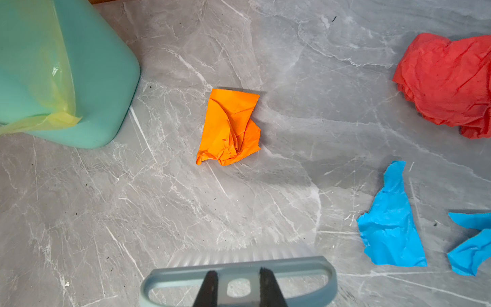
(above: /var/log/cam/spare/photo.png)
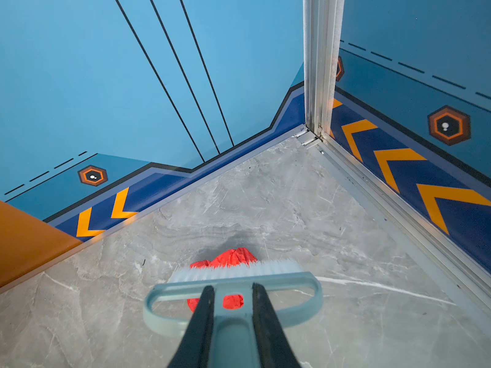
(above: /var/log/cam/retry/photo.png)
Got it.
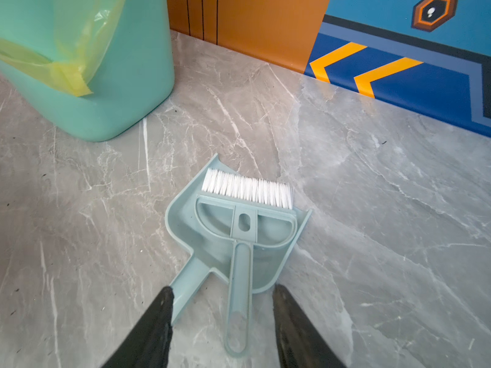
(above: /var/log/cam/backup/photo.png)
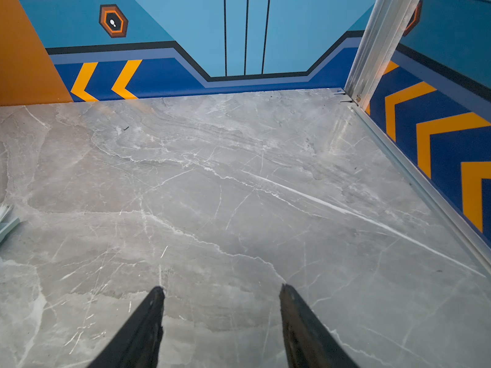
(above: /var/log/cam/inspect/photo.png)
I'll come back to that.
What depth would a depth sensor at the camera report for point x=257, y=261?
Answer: 19 centimetres
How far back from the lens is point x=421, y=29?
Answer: 34 centimetres
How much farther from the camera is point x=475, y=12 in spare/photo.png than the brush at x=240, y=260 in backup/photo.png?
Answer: 10 centimetres
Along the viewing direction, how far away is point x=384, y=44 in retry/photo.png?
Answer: 28 centimetres
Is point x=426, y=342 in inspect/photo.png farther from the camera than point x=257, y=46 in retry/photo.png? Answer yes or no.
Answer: No
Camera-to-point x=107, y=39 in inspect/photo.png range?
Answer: 33 centimetres
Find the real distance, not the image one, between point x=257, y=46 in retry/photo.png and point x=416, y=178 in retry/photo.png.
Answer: 32 centimetres
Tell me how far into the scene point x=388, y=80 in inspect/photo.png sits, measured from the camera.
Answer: 40 centimetres
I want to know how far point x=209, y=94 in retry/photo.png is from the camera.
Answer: 36 centimetres
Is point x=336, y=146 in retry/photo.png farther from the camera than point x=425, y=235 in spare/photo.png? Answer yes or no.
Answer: Yes
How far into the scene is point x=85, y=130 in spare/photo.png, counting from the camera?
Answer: 32 centimetres
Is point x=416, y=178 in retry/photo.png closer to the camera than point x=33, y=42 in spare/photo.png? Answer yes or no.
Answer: No
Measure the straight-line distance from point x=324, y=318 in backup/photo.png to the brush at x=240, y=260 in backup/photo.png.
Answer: 9 centimetres
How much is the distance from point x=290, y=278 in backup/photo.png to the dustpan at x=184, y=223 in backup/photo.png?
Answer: 12 centimetres
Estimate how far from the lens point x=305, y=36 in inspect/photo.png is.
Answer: 38 centimetres
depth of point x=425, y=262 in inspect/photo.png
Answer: 21 centimetres
